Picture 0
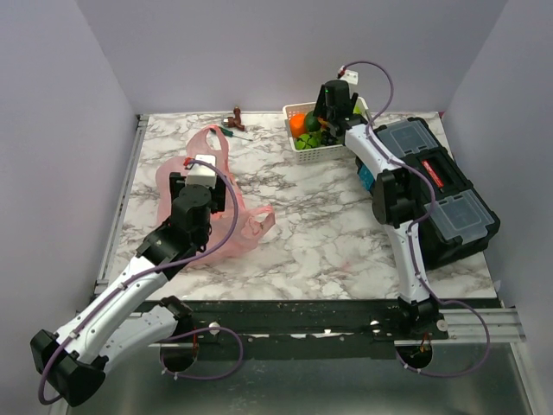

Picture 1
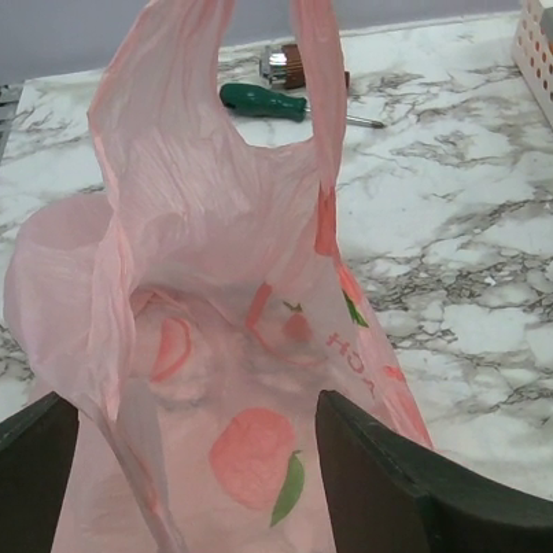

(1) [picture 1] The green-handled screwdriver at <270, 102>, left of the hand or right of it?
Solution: Right.
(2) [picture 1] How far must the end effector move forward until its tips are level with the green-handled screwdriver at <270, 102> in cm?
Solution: 42.1 cm.
